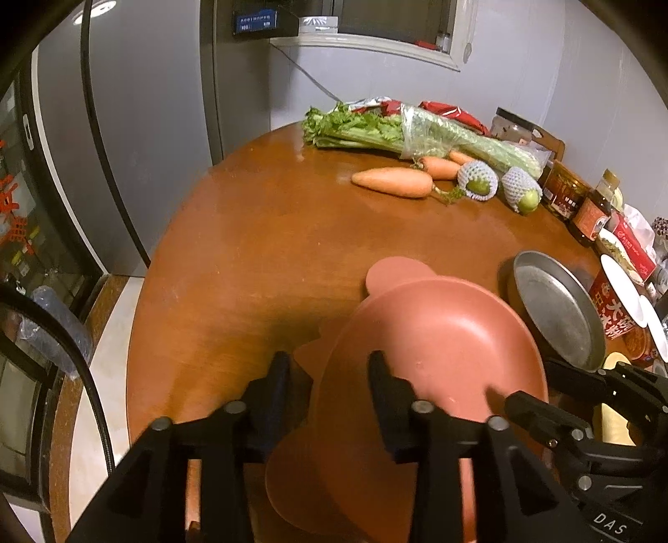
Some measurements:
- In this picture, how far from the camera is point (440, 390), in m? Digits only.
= 0.127
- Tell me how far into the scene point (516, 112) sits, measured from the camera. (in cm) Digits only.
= 87.3
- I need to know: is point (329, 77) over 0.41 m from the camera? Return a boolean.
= true
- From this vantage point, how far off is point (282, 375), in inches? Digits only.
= 3.9
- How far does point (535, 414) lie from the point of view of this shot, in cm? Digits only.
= 8.4
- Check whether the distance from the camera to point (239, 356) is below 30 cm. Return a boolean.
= true
